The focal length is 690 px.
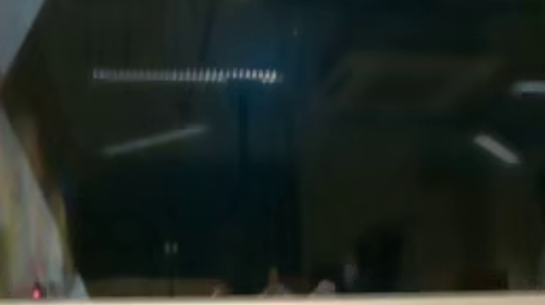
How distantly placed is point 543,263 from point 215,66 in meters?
0.406

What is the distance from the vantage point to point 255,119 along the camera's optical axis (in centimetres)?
72.7

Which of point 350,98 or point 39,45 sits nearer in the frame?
point 39,45

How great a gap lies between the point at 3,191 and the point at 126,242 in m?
0.132

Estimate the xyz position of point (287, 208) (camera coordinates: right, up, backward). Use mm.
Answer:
(14, -58, -710)

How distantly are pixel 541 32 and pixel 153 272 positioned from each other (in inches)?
19.77

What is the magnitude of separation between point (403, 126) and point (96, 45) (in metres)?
0.332

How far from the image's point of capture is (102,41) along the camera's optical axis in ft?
2.352

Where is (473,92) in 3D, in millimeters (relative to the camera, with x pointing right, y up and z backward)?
(216, 63, -776)

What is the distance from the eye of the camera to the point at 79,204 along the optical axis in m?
0.676

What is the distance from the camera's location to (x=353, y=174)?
73.1 centimetres

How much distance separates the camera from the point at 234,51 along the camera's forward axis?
73.9cm

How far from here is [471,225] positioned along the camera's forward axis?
740 mm

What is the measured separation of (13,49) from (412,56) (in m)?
0.418

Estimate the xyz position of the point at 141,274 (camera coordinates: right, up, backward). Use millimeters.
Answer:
(-131, -121, -670)

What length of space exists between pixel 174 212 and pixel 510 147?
36.8 centimetres

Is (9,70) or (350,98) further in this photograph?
(350,98)

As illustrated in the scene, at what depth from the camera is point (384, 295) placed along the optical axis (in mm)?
704

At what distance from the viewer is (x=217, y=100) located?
72.4cm

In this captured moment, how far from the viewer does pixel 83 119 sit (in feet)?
2.284
